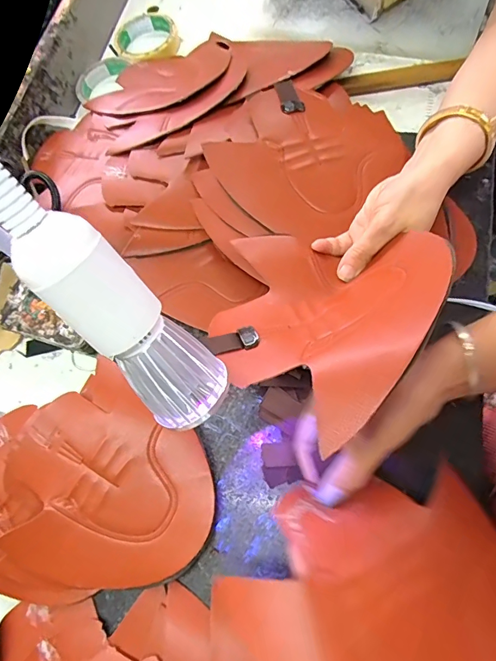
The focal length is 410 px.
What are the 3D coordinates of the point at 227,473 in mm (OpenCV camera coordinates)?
(-18, 124, 362)

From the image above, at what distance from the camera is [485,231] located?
0.41 m

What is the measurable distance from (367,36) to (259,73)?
0.17m

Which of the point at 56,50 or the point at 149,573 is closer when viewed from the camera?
the point at 149,573

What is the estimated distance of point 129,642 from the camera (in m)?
0.32

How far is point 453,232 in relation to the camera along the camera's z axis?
393 millimetres

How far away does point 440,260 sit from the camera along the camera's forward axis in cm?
27.4

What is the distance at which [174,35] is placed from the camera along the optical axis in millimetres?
590

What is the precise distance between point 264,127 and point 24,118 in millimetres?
314

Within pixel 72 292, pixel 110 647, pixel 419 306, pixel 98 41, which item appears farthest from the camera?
pixel 98 41

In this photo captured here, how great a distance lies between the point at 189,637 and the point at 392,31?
67.5 cm

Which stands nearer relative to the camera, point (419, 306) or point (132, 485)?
point (419, 306)

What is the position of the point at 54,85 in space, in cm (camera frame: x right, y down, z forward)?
(-25.3, -32.1, 54.3)

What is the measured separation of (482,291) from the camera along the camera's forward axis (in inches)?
15.37

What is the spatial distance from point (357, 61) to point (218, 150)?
0.28 meters

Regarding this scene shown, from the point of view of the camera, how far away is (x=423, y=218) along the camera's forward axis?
0.32m

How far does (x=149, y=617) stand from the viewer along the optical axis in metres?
0.33

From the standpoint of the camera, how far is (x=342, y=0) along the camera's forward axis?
1.768ft

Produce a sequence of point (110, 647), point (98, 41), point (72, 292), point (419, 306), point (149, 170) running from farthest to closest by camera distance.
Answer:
point (98, 41), point (149, 170), point (110, 647), point (419, 306), point (72, 292)

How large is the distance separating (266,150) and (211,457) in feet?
0.95

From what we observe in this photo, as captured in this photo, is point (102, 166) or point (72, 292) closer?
point (72, 292)

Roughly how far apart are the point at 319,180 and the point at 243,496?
291mm

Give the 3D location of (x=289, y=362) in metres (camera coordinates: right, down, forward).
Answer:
(0.027, 0.021, 0.269)
